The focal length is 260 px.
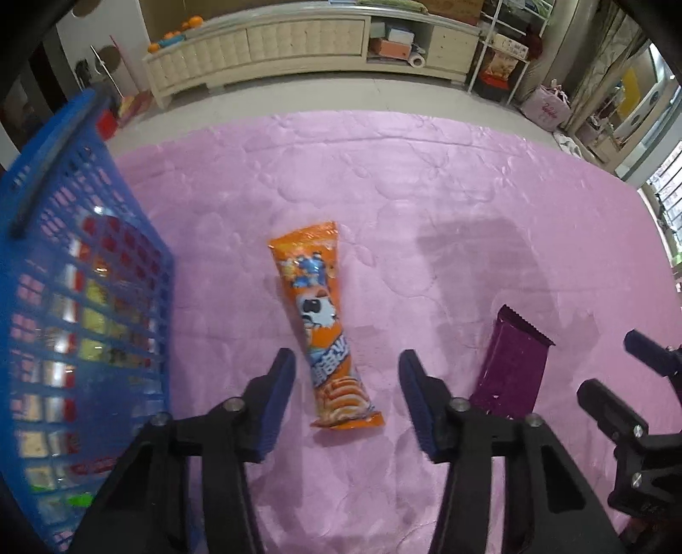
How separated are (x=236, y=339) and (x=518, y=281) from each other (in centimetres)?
18.8

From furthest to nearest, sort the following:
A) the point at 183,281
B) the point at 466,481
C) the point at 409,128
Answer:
the point at 409,128 > the point at 183,281 > the point at 466,481

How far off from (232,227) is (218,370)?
0.304 feet

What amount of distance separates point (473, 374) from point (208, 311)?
0.527 ft

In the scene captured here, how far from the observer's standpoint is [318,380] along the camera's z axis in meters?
0.111

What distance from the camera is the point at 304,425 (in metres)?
0.120

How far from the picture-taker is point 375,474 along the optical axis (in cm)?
11.2

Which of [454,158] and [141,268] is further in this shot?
[454,158]

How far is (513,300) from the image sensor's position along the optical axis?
0.497ft

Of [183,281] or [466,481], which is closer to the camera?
[466,481]

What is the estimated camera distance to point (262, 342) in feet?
0.444

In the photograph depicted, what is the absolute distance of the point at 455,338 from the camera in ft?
0.463

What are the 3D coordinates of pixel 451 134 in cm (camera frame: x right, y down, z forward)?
(10.5, -15.1, 21.1)

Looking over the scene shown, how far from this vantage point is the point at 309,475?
0.361 feet

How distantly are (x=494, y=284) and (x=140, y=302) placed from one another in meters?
0.215

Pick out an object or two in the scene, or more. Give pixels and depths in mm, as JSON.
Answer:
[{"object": "orange snack pack", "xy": [323, 320], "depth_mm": 115}]

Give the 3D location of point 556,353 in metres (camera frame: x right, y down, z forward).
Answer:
(0.153, 0.049, 0.138)

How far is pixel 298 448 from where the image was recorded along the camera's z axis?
0.116 metres
